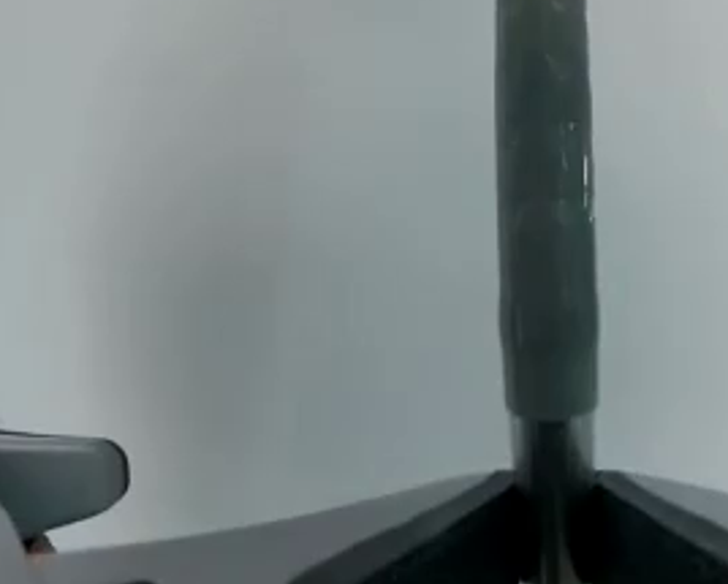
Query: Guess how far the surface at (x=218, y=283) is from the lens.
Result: 30.6 centimeters.
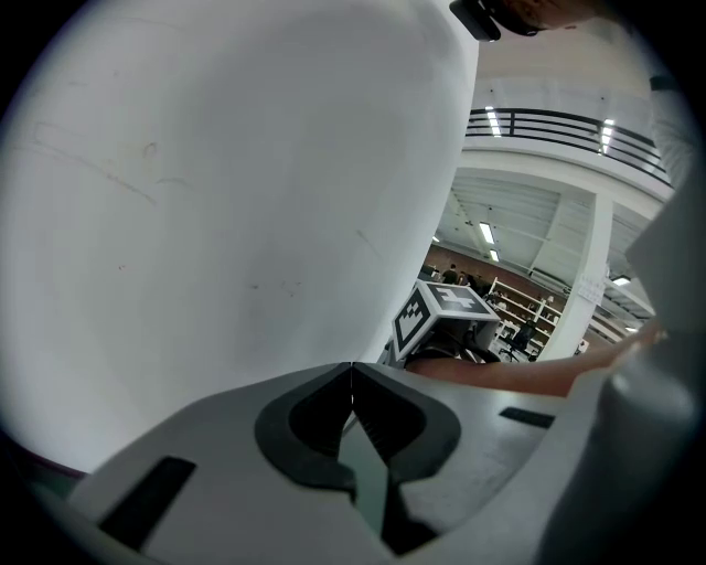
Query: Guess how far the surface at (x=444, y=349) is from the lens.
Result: 17.0 centimeters.
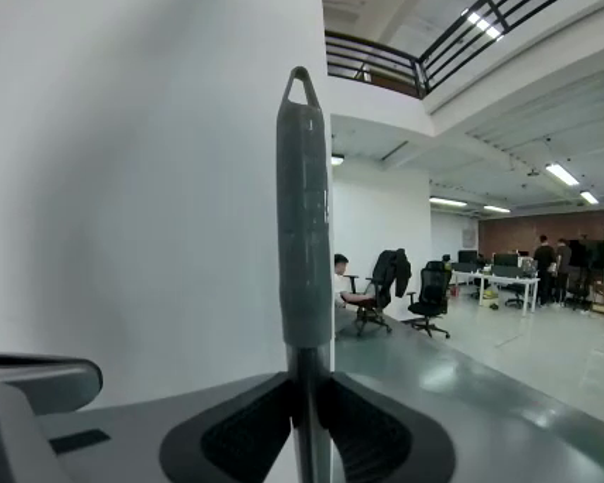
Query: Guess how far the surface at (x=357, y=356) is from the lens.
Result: 197.2 centimeters.
